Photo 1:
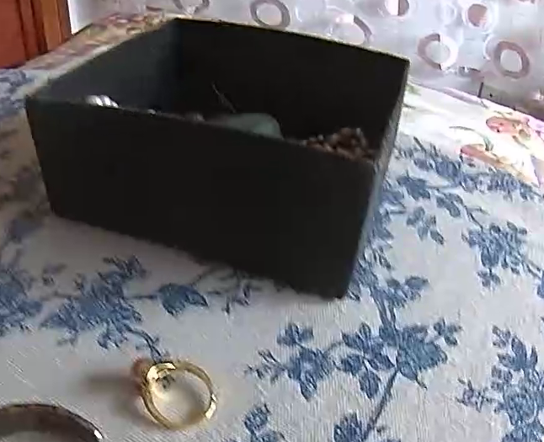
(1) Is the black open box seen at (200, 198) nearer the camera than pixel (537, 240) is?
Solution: Yep.
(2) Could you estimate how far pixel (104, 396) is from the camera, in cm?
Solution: ~14.0 cm.
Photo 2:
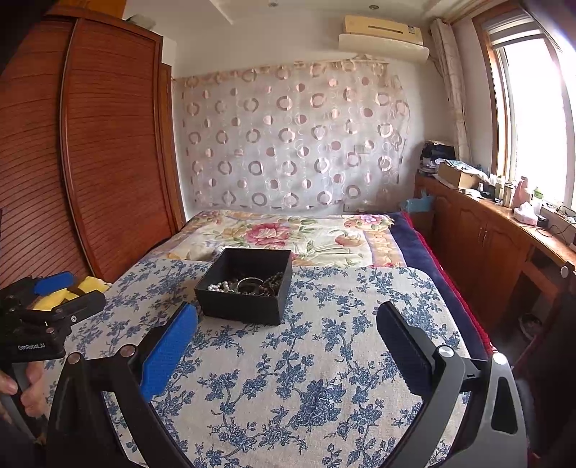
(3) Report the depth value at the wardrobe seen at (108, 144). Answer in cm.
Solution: ~74.0 cm.
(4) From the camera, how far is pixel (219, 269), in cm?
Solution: ~37.9 cm.
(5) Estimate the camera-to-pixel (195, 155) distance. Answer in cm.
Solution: ~208.4 cm.
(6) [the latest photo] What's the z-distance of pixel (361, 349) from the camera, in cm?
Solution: ~25.6 cm.
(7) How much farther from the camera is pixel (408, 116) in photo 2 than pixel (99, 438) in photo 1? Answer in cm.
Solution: 152.5 cm.
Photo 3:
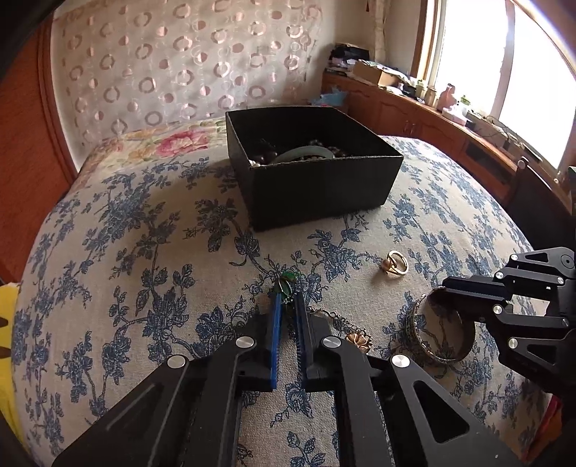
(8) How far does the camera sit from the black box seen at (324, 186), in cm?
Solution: ~15.3 cm.
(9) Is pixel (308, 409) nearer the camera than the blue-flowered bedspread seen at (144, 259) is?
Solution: Yep.
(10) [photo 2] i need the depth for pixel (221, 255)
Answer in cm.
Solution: ~39.1 cm.
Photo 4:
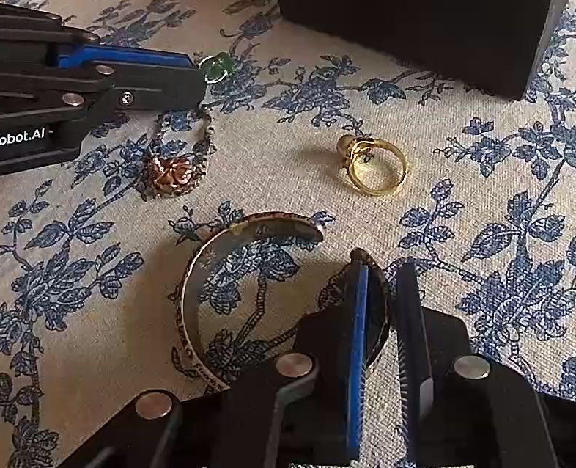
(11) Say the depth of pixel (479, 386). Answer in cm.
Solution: ~7.3 cm.
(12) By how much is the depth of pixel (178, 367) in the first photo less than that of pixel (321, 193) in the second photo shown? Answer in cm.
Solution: 199.8 cm.
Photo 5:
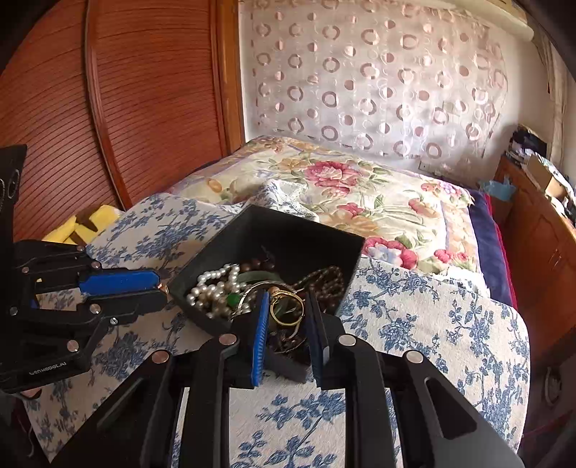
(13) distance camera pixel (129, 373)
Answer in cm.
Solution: ~14.6 cm.
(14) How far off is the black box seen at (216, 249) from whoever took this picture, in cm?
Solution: ~20.5 cm.
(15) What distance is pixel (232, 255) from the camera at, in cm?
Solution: ~22.7 cm.
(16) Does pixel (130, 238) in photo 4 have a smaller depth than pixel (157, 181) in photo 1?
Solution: Yep.
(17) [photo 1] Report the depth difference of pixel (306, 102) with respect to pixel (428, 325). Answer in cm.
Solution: ~9.0 cm.
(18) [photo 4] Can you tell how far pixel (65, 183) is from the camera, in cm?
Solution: ~17.2 cm.
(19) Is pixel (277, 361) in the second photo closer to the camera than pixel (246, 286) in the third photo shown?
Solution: Nope.
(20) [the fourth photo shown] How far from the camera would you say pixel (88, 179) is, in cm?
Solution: ~17.1 cm.
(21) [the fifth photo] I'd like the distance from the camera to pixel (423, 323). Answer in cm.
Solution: ~18.2 cm.
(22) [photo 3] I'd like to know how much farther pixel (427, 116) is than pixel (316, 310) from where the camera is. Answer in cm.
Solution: ~86.0 cm.
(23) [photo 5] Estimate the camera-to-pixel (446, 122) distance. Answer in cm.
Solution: ~124.3 cm.
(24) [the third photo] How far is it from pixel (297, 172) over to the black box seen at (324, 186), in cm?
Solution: ~2.8 cm.
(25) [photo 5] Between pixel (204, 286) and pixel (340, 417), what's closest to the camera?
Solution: Pixel (340, 417).
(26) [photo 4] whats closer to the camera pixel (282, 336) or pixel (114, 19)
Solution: Pixel (282, 336).
